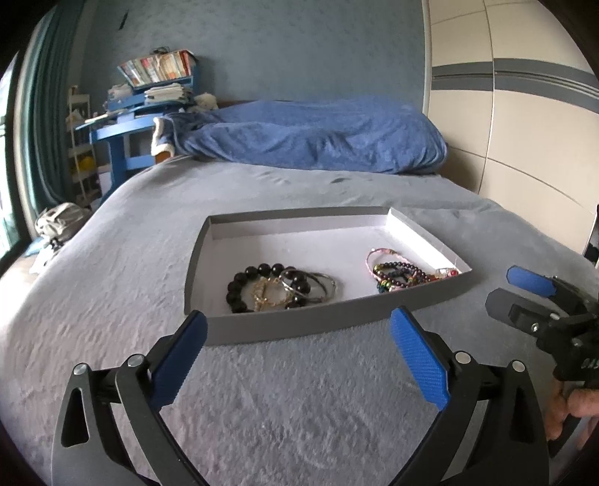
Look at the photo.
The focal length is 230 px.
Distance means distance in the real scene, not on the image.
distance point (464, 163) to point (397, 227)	1528 millimeters
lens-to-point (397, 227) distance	349 millimeters
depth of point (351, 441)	101 millimeters
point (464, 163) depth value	1289 millimeters
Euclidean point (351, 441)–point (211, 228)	292 millimeters
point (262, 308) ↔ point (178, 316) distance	81 millimeters
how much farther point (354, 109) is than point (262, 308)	836 millimeters
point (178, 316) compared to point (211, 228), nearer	point (178, 316)
